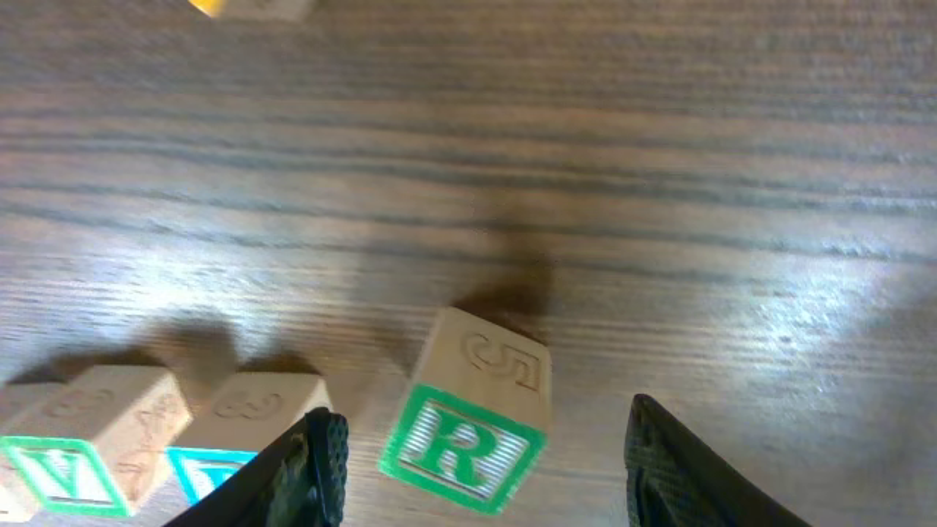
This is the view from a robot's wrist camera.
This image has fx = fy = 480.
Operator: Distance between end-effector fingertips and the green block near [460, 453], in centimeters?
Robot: 1.2 cm
